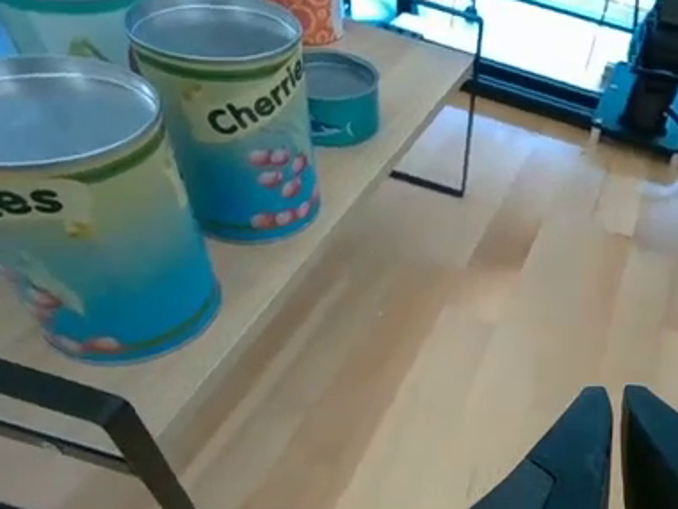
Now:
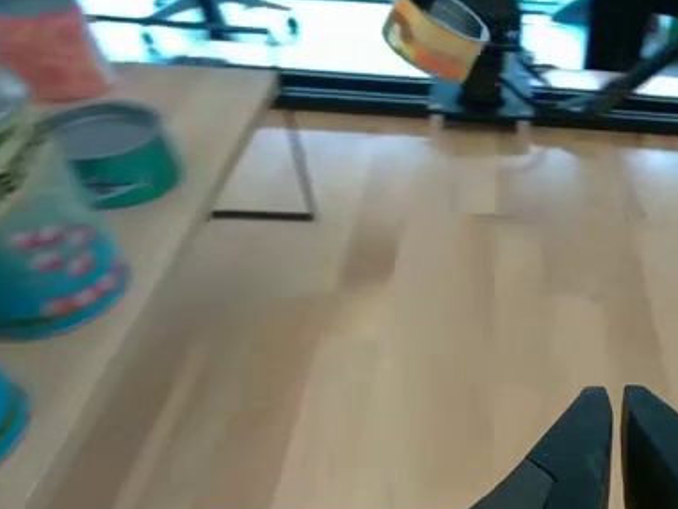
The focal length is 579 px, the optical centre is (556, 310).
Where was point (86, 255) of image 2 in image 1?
[296, 181]
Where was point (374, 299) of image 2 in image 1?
[500, 286]
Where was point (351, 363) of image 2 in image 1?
[466, 339]
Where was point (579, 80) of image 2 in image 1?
out of view
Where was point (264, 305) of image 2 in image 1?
[402, 263]
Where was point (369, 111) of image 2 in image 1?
[535, 110]
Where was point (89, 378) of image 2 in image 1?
[270, 288]
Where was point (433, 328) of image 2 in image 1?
[547, 328]
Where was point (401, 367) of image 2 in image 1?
[509, 356]
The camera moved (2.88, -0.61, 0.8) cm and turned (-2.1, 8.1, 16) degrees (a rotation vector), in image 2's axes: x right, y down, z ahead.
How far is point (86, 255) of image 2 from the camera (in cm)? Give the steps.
In image 1: (296, 181)
Lens distortion: too large to triangulate
Depth by eye ≈ 26.0 cm
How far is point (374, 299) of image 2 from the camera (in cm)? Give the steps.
In image 1: (500, 286)
Lens distortion: small
With the camera's turn undone = (500, 286) rotated by (2.1, -8.1, -16) degrees = (409, 292)
Parallax in x = 409 - 374 = 35 px
Pixels from centre = 409 - 556 = -147 px
Depth = (focal length × move right - pixels from centre × move ahead) / parallax = (579 × 2.88 - (-147) × 0.8) / 35 = (1667.52 - (-117.6)) / 35 = 1785.12 / 35 = 51.0 cm
